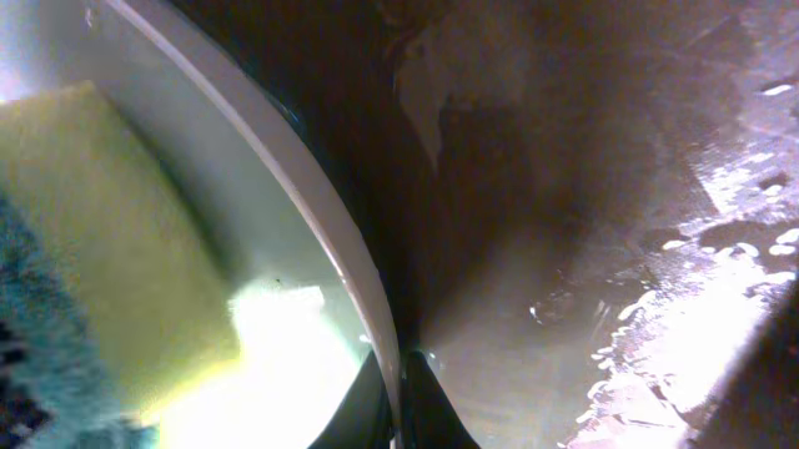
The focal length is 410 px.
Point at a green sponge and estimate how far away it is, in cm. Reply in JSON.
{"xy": [88, 187], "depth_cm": 8.4}
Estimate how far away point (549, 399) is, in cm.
9.0
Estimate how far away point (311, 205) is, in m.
0.082
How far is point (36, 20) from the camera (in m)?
0.091
